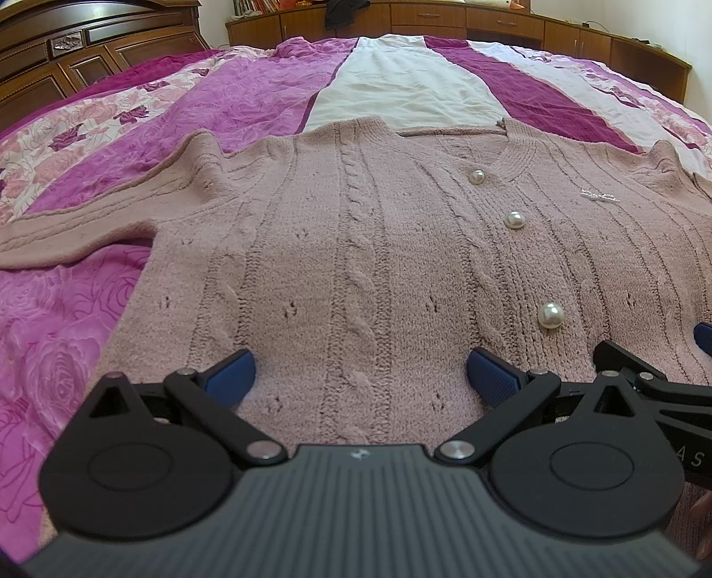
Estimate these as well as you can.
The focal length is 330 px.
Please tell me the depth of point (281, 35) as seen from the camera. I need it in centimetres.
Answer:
around 185.6 cm
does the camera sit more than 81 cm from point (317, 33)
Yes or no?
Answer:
yes
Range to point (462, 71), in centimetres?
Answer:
around 58.7 cm
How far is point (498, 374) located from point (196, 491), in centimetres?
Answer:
around 10.0 cm
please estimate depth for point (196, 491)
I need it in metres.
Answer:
around 0.043 m
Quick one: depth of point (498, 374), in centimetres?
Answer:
around 10.7 cm
